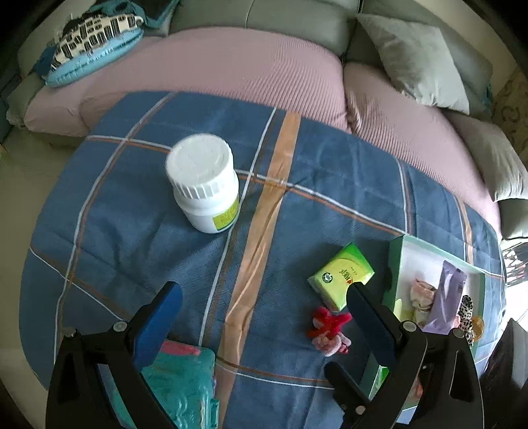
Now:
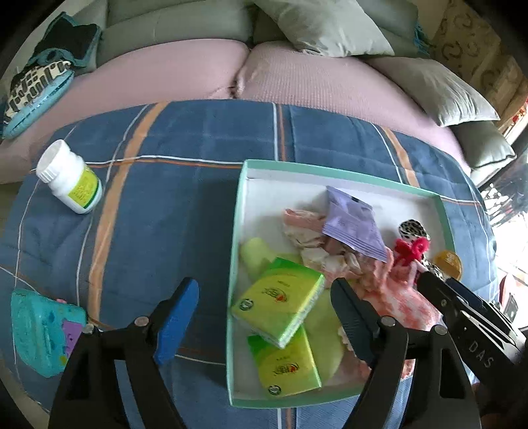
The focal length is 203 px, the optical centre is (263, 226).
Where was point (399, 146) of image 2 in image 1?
[467, 221]
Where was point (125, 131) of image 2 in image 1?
[260, 138]
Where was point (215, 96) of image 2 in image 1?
[338, 124]
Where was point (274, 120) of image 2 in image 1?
[401, 182]
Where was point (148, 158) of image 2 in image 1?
[305, 192]
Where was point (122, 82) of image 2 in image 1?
[224, 63]
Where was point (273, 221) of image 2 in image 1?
[403, 285]
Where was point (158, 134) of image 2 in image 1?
[308, 162]
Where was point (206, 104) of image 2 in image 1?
[345, 139]
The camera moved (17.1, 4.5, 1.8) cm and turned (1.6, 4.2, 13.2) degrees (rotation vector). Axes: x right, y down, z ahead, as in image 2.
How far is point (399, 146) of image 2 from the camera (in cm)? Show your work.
Match in image 1: (467, 221)
Lens distortion: too large to triangulate
Depth ≈ 29.5 cm
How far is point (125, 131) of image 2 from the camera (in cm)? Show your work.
Match in image 1: (260, 138)
Lens distortion: too large to triangulate
Depth ≈ 24.5 cm
